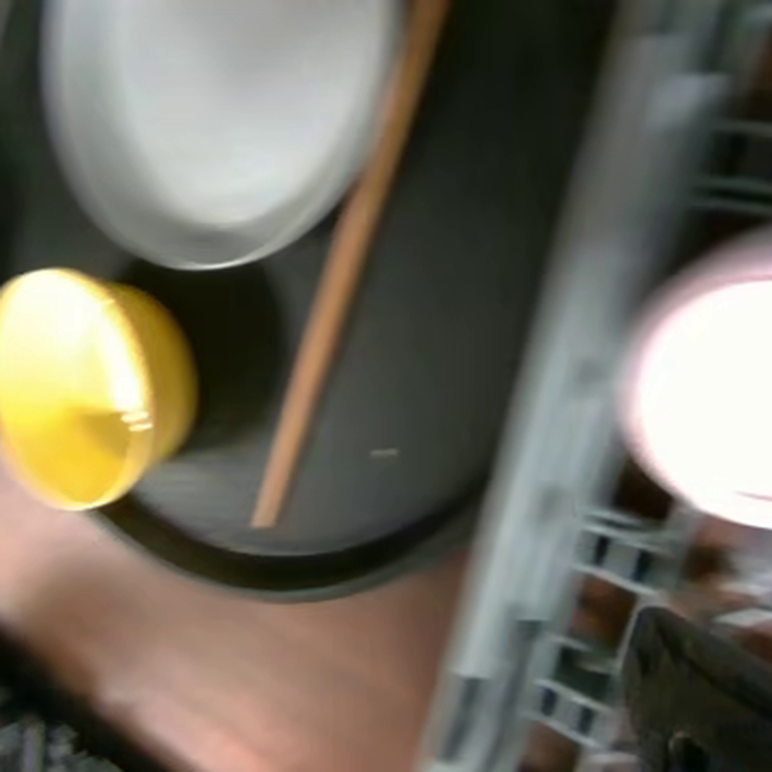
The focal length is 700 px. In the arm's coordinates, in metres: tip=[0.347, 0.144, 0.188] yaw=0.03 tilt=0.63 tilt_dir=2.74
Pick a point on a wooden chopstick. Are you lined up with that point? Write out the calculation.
Wooden chopstick: pixel (363, 211)
Going straight down, the gripper lands at: (503, 467)
Offset right in the image ~ -0.090 m
Offset up in the image ~ 0.071 m
Image right, in the arm's axes = (cos(yaw), sin(yaw)) = (cos(0.03), sin(0.03)) = (1.000, 0.030)
Image up, in the arm's axes = (-sin(yaw), cos(yaw)) = (-0.030, 1.000)
Move = offset right * image right + offset up * image up = -0.090 * (1.000, 0.030) + 0.071 * (-0.030, 1.000) = (-0.092, 0.068) m
Goal = tip + move = (0.347, 0.144) + (-0.092, 0.068) = (0.255, 0.212) m
Length of the move = sqrt((-0.092)**2 + 0.068**2) = 0.114 m
Lined up (within 0.02 m)? 0.114 >= 0.02, so no
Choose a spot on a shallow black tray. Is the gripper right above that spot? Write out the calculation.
Shallow black tray: pixel (410, 414)
Going straight down, the gripper lands at: (503, 467)
Offset right in the image ~ -0.068 m
Offset up in the image ~ -0.013 m (measured in the arm's xy plane; from this camera angle, the point appears above the landing spot)
Image right, in the arm's axes = (cos(yaw), sin(yaw)) = (cos(0.03), sin(0.03)) = (1.000, 0.030)
Image up, in the arm's axes = (-sin(yaw), cos(yaw)) = (-0.030, 1.000)
Move = offset right * image right + offset up * image up = -0.068 * (1.000, 0.030) + (-0.013) * (-0.030, 1.000) = (-0.068, -0.015) m
Goal = tip + move = (0.347, 0.144) + (-0.068, -0.015) = (0.279, 0.129) m
Length of the move = sqrt((-0.068)**2 + (-0.015)**2) = 0.070 m
Lined up (within 0.02 m)? 0.070 >= 0.02, so no
